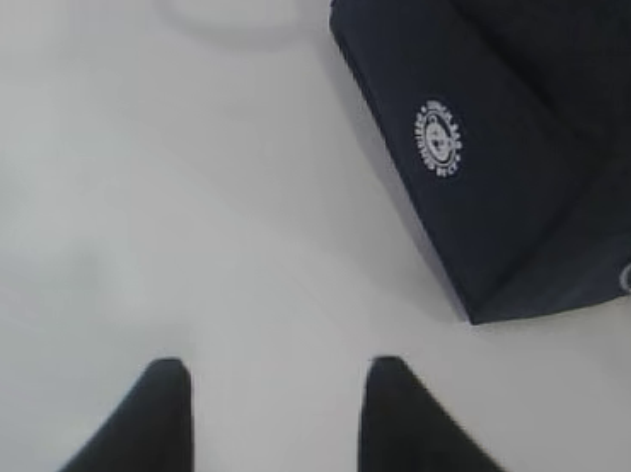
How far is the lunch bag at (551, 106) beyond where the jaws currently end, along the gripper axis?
21.2 centimetres.

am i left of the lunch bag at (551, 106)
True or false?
True.

